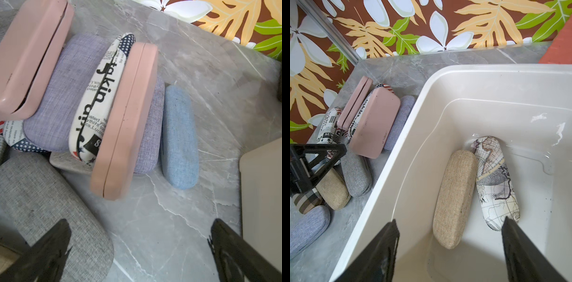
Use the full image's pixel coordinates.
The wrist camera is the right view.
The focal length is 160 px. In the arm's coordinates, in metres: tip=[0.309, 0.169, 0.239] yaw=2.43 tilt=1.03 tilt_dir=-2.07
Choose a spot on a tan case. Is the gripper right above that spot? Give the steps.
Tan case: pixel (333, 192)
Where the gripper would land: (487, 237)
Error right in the image ≈ -0.365 m
Error up in the image ≈ 0.089 m
Image right, in the arm's axes = (cos(yaw), sin(yaw)) = (cos(2.43), sin(2.43)) = (-0.757, 0.653)
Image up, in the arm's axes = (-sin(yaw), cos(yaw)) = (-0.653, -0.757)
Move = error right · image right + error up · image up = -0.365 · (-0.757, 0.653) + 0.089 · (-0.653, -0.757) = (0.218, -0.306) m
Target = tip + move = (0.309, 0.169) + (0.218, -0.306) = (0.527, -0.137) m
Distance to move = √(0.218² + (-0.306)²) = 0.376 m
Lined up (within 0.02 m)? 0.376 ≥ 0.02, so no
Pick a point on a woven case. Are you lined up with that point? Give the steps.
Woven case: pixel (454, 197)
Where the gripper would land: (487, 237)
Error right in the image ≈ -0.042 m
Error up in the image ≈ 0.053 m
Image right, in the arm's axes = (cos(yaw), sin(yaw)) = (cos(2.43), sin(2.43)) = (-0.757, 0.653)
Image up, in the arm's axes = (-sin(yaw), cos(yaw)) = (-0.653, -0.757)
Move = error right · image right + error up · image up = -0.042 · (-0.757, 0.653) + 0.053 · (-0.653, -0.757) = (-0.003, -0.068) m
Target = tip + move = (0.309, 0.169) + (-0.003, -0.068) = (0.306, 0.101) m
Distance to move = √((-0.003)² + (-0.068)²) = 0.068 m
Lined up (within 0.02 m)? 0.068 ≥ 0.02, so no
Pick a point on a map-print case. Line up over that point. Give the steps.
Map-print case: pixel (496, 181)
Where the gripper would land: (487, 237)
Error right in the image ≈ 0.029 m
Error up in the image ≈ 0.079 m
Image right, in the arm's axes = (cos(yaw), sin(yaw)) = (cos(2.43), sin(2.43)) = (-0.757, 0.653)
Image up, in the arm's axes = (-sin(yaw), cos(yaw)) = (-0.653, -0.757)
Move = error right · image right + error up · image up = 0.029 · (-0.757, 0.653) + 0.079 · (-0.653, -0.757) = (-0.074, -0.041) m
Target = tip + move = (0.309, 0.169) + (-0.074, -0.041) = (0.235, 0.128) m
Distance to move = √((-0.074)² + (-0.041)²) = 0.085 m
Already lined up (within 0.02 m)? 0.085 ≥ 0.02, so no
